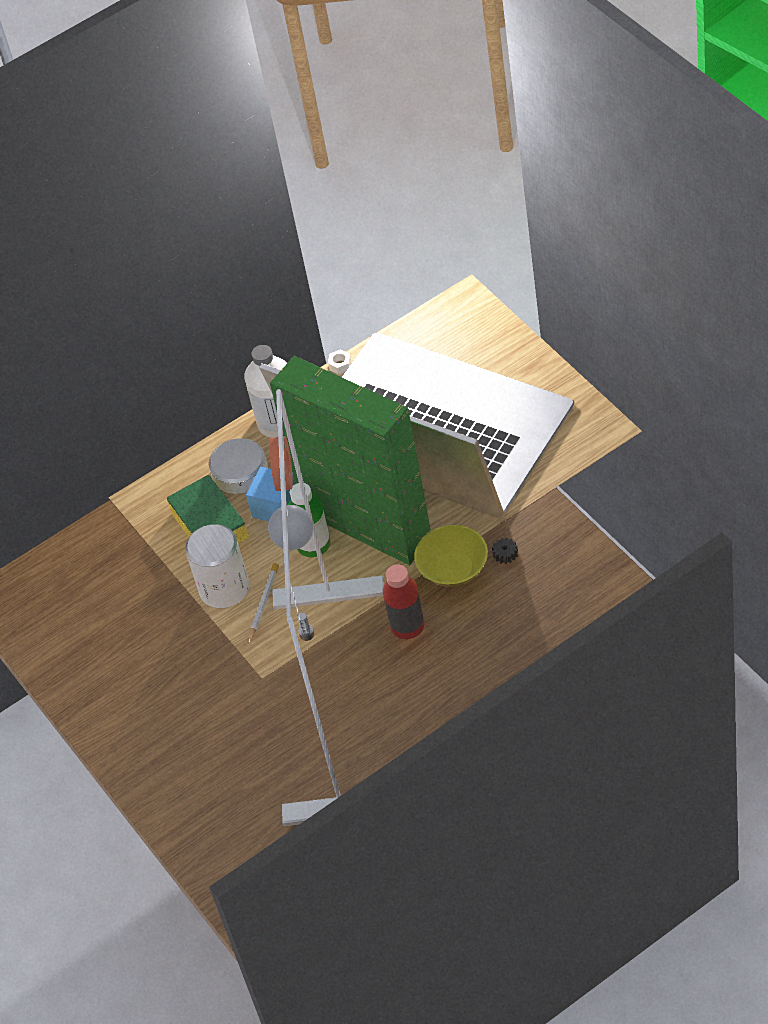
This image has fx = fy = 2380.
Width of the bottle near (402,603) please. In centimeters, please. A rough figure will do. 5 centimeters.
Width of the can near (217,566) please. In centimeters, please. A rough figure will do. 7 centimeters.
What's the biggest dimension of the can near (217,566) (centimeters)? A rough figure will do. 12 centimeters.
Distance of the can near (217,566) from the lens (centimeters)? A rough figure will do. 332 centimeters.
